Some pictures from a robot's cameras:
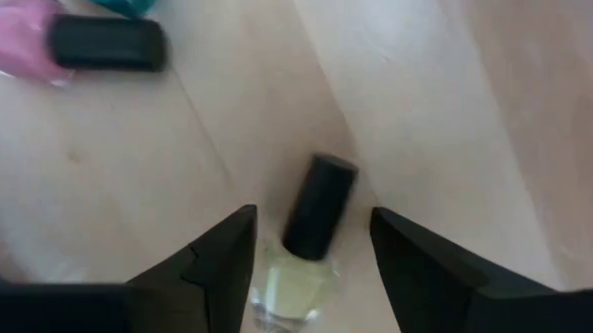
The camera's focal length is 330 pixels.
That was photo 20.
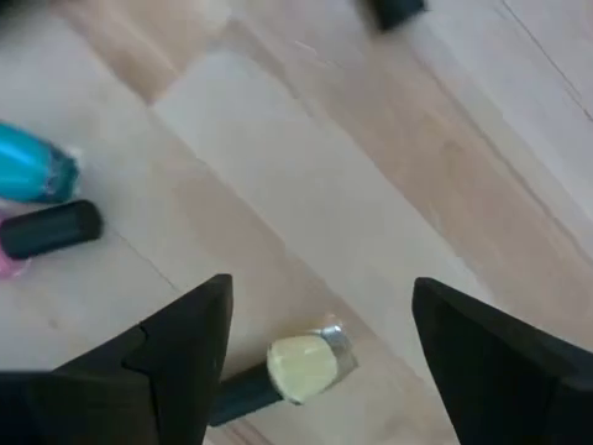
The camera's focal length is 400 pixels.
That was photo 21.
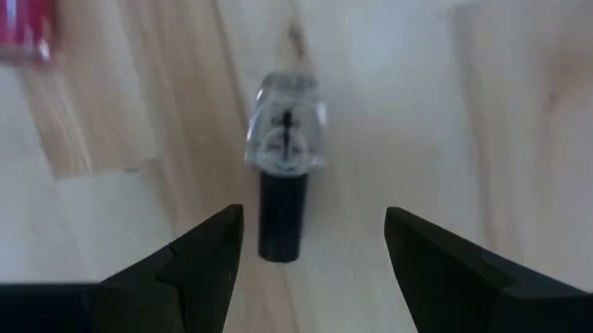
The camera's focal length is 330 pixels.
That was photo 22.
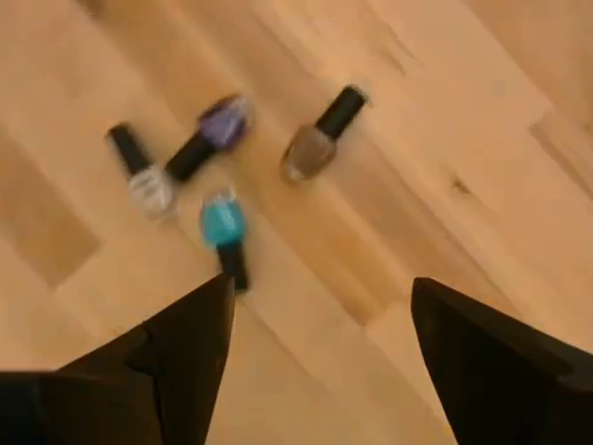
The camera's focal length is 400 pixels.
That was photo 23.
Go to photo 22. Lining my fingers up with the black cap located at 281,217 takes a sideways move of 0.4 inches left.
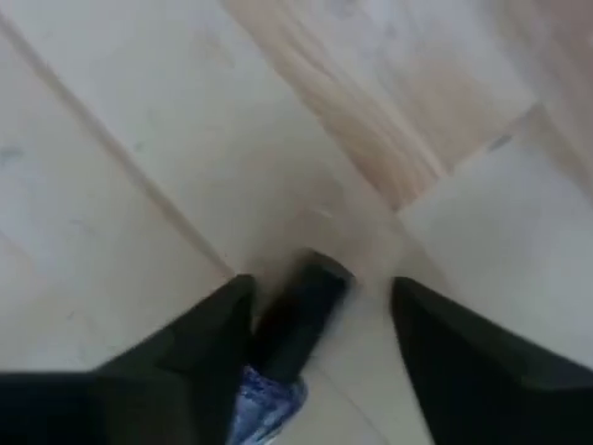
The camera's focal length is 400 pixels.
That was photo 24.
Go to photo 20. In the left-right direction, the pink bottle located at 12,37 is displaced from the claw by 3.6 inches left.
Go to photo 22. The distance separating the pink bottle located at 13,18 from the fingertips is 4.6 inches.
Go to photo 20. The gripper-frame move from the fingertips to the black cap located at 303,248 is 0.2 inches left, 0.2 inches down and 0.4 inches back.
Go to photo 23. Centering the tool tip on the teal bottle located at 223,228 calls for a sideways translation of 1.8 inches left.
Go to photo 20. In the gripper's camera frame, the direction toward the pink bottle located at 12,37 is up.
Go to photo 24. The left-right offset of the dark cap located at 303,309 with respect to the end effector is 0.2 inches left.
